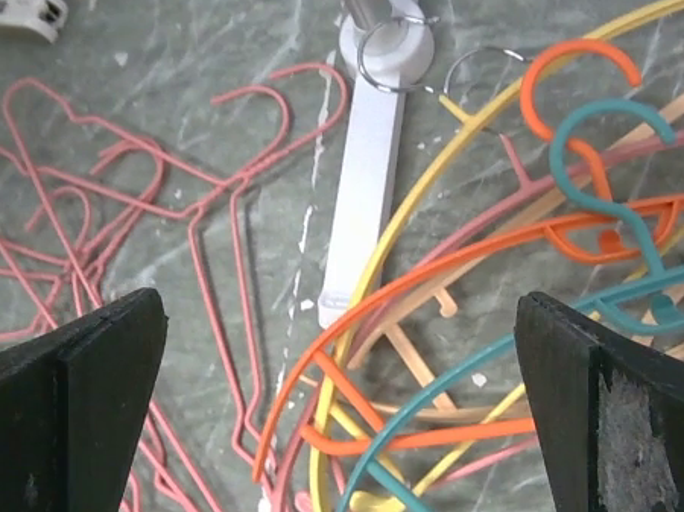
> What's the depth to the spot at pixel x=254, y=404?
36.4 cm.
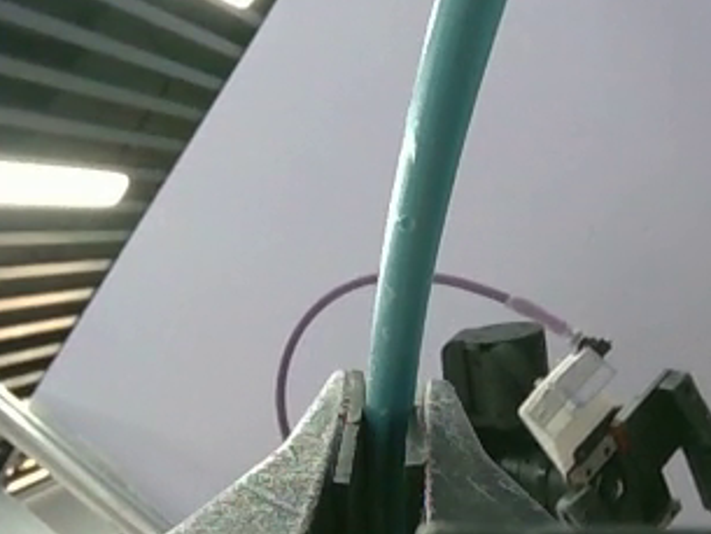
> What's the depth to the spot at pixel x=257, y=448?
103.8 cm.
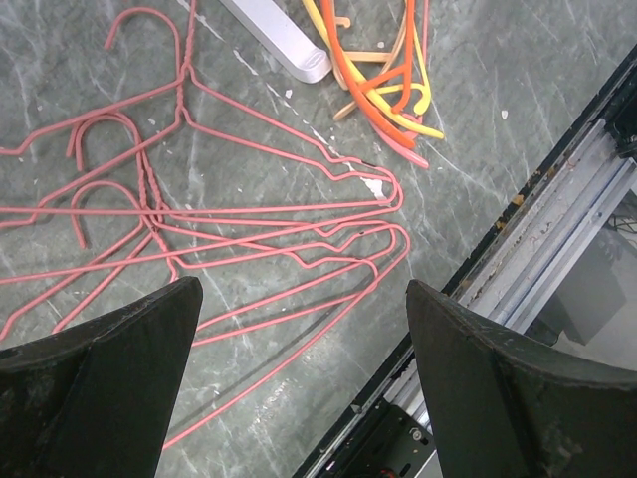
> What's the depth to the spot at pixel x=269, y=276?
37.4 cm.
